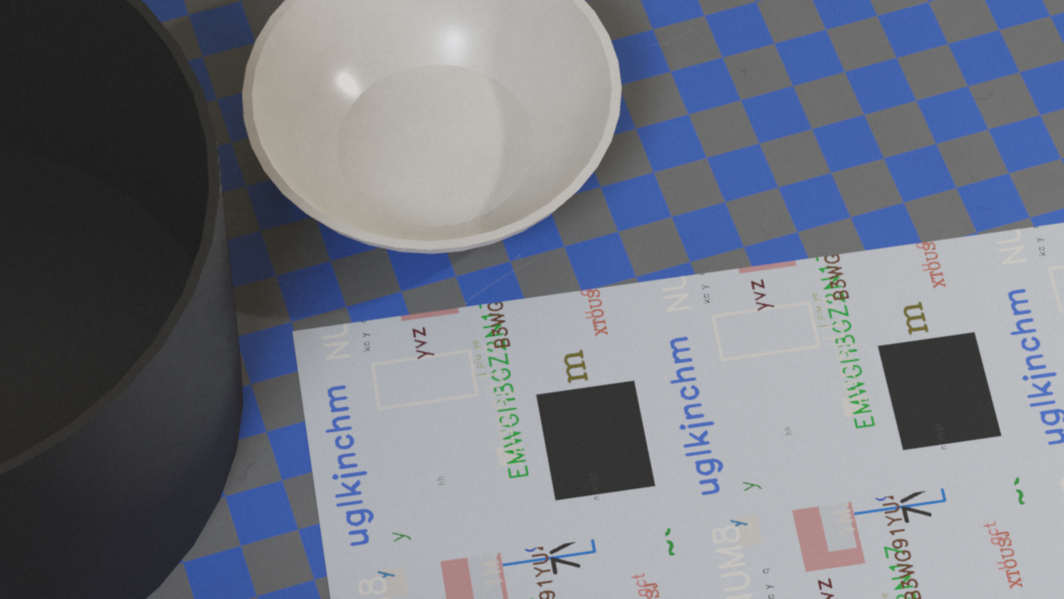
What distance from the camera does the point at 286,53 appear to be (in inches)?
45.15

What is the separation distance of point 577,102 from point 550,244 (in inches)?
1.81

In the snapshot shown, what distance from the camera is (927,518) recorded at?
3.551 feet

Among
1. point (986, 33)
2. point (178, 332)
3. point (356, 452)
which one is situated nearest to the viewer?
point (178, 332)

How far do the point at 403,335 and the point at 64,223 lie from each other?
0.113m

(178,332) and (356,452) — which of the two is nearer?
(178,332)

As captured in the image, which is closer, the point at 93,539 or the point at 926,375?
the point at 93,539

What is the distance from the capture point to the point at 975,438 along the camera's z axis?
1097 mm

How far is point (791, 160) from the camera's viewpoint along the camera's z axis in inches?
45.34

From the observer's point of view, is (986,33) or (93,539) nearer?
(93,539)

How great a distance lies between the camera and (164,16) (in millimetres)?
1186

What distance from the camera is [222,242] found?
1.024 m

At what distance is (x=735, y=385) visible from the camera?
3.635 ft

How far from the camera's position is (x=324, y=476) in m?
1.093

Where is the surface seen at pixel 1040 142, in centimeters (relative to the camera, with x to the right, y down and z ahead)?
(16.0, -4.9, 115.4)

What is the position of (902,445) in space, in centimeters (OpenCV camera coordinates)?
(11.1, 4.4, 109.6)

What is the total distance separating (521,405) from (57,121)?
0.556 feet

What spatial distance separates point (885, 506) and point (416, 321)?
0.155 m

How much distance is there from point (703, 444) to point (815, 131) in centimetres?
12.0

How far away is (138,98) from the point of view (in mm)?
1086

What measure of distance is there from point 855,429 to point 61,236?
253 millimetres

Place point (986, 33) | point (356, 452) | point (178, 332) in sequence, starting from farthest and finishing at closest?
1. point (986, 33)
2. point (356, 452)
3. point (178, 332)

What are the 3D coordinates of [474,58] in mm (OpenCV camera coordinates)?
(-18, -77, 1167)
